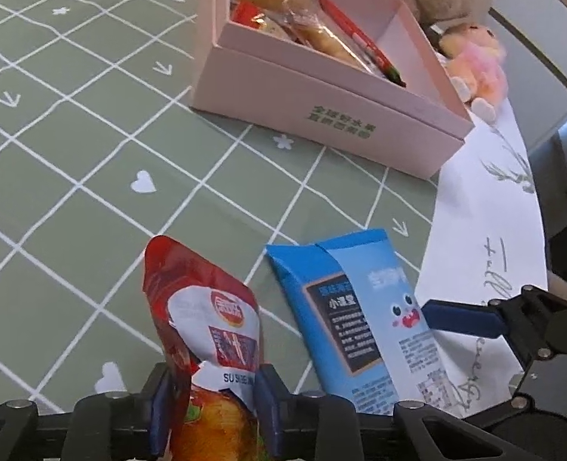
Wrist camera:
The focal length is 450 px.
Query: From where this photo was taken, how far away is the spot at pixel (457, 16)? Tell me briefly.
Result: Depth: 0.497 meters.
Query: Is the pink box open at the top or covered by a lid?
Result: Open at the top
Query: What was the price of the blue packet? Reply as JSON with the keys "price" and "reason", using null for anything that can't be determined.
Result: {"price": null, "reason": "The photo doesn't show what the blue packet cost."}
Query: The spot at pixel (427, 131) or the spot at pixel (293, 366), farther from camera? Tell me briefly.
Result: Probably the spot at pixel (427, 131).
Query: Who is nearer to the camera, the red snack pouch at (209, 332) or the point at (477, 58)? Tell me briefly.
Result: Going with the red snack pouch.
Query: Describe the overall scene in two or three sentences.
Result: A black gripper reaches over a table covered with a green cloth patterned with white lines, hearts and arrows. A red packet and a blue packet lie near the gripper, and a pink box holding more packets sits farther back. Fluffy soft toys are partly visible beyond the box, near the table's edge.
